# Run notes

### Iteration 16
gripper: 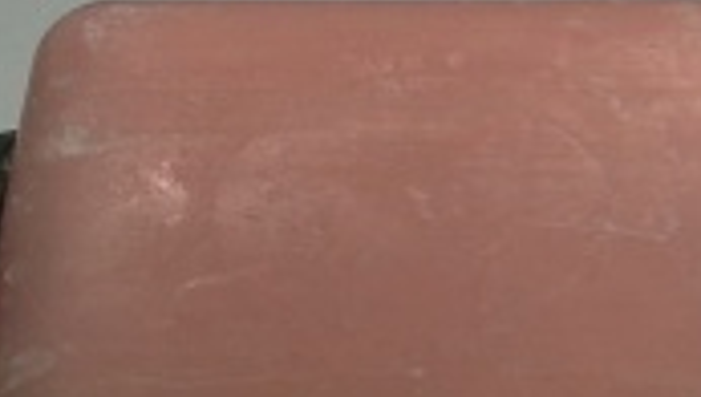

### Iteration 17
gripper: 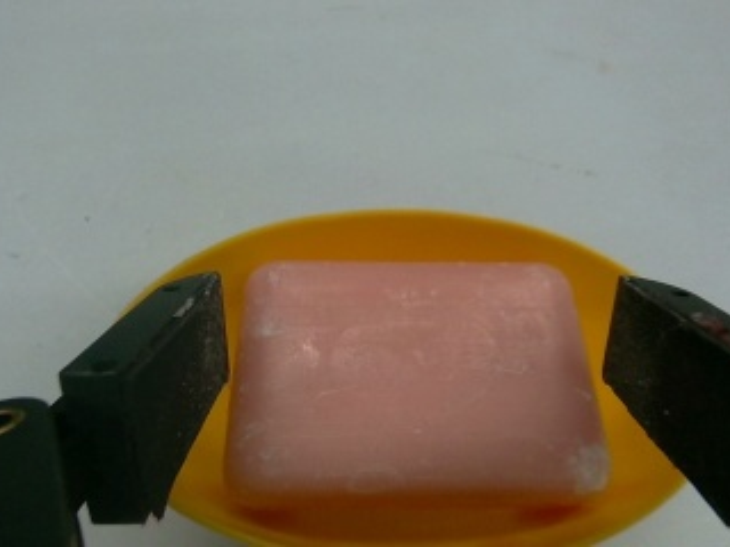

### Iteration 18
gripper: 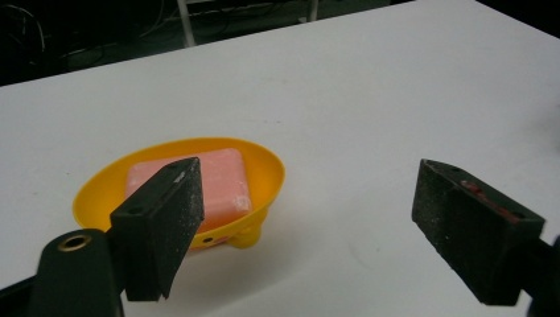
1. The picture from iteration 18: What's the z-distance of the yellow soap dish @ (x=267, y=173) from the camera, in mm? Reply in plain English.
It's roughly 202 millimeters from the lens.

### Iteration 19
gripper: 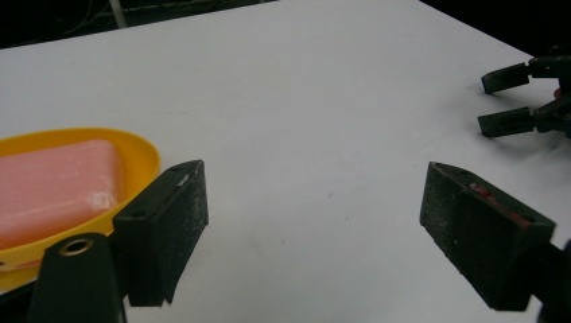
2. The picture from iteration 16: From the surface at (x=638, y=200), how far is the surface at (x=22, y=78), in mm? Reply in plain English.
Straight line: 184 millimeters.
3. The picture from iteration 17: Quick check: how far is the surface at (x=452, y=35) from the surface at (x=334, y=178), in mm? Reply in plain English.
Around 108 millimeters.
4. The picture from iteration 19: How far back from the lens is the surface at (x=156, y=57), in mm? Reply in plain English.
I'd say 325 millimeters.
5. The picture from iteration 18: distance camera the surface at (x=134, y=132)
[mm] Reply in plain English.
Approximately 283 millimeters.
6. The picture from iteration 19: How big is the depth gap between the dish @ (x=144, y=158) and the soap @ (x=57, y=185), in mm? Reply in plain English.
29 millimeters behind.
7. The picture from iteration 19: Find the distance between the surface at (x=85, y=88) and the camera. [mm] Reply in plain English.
It's 282 millimeters away.
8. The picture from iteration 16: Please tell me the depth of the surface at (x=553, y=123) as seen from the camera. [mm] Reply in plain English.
About 76 millimeters from the camera.
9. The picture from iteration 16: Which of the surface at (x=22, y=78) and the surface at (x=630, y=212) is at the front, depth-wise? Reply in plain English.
Should be the surface at (x=630, y=212).
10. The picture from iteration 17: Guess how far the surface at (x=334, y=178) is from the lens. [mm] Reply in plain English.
That's 196 millimeters.
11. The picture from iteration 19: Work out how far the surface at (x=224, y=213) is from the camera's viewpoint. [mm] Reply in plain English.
That's 209 millimeters.
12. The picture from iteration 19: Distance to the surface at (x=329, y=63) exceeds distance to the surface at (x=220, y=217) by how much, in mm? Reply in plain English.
About 141 millimeters.
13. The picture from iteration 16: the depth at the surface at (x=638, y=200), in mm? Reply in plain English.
I'd say 73 millimeters.
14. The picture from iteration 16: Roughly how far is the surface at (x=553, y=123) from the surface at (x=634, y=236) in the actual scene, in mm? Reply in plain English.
~12 millimeters
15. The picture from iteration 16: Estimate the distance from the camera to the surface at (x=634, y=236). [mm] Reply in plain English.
Roughly 72 millimeters.
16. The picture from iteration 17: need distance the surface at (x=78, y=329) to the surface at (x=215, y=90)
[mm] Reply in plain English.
My estimate is 118 millimeters.
